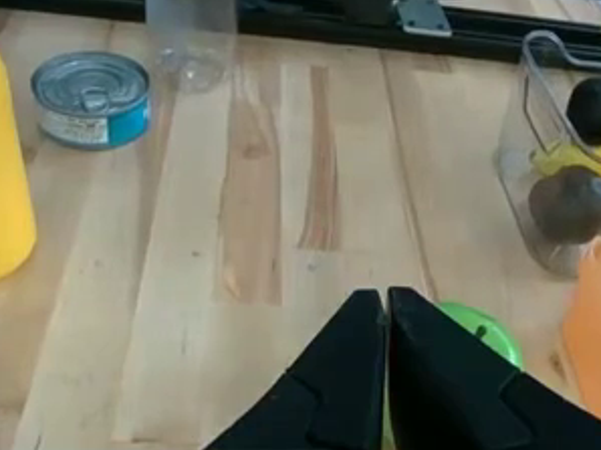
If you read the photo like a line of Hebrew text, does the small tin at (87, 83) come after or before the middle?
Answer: After
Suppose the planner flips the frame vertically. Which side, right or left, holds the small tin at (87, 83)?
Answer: Left
